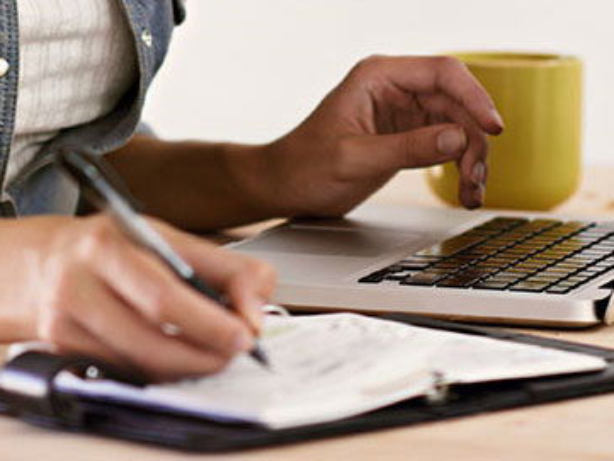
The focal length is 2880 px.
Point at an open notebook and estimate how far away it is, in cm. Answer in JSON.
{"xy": [339, 373], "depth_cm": 119.4}
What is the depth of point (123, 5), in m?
1.735
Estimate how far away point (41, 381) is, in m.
1.157
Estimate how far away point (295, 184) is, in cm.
173.4
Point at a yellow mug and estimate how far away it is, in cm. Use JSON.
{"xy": [528, 130], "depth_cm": 184.3}
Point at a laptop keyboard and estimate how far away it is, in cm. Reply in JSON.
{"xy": [516, 256], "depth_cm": 156.4}
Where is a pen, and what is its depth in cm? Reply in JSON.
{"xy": [140, 227], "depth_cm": 113.4}
